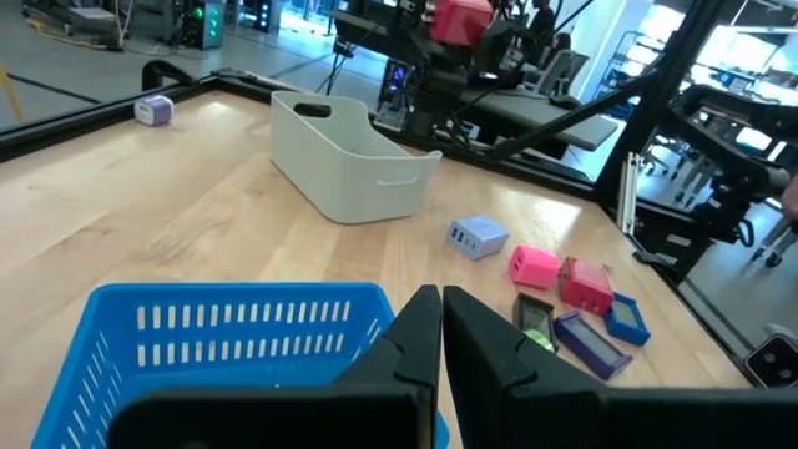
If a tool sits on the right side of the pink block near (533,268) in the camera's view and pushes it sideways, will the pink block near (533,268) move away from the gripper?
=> No
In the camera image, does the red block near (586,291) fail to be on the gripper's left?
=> Yes
